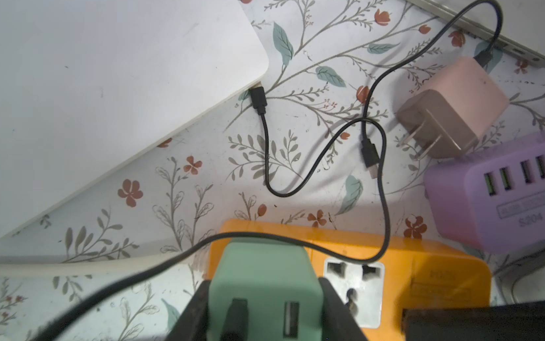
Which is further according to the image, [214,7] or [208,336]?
[214,7]

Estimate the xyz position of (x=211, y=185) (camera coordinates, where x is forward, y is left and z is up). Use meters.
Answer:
(0.144, 0.040, -0.009)

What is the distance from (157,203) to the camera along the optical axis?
0.14m

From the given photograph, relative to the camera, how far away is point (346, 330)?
6.7cm

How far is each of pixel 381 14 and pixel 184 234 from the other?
7.47 inches

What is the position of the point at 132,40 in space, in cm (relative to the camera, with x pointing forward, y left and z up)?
(12.9, 8.4, 7.3)

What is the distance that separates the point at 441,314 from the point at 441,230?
0.06 m

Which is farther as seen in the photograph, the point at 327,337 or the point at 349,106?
the point at 349,106

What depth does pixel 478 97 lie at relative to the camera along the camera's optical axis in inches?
4.86

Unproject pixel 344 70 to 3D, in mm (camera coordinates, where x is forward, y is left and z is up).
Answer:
(146, -48, 62)

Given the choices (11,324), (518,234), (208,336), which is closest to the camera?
(208,336)

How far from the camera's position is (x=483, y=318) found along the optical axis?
0.09m

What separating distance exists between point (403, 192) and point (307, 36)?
116 millimetres

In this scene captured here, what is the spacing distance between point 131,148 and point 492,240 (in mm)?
208

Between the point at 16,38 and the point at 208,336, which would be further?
the point at 16,38

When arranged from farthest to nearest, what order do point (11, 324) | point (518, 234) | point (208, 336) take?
point (11, 324) → point (518, 234) → point (208, 336)

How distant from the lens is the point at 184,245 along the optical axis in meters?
0.14

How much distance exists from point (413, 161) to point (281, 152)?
0.09 m

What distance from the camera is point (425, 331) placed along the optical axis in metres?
0.11

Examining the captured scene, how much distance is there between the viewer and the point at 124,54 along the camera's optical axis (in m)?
0.13

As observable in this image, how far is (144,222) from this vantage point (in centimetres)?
14.3

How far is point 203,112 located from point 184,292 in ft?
0.36

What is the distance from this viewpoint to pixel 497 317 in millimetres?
91
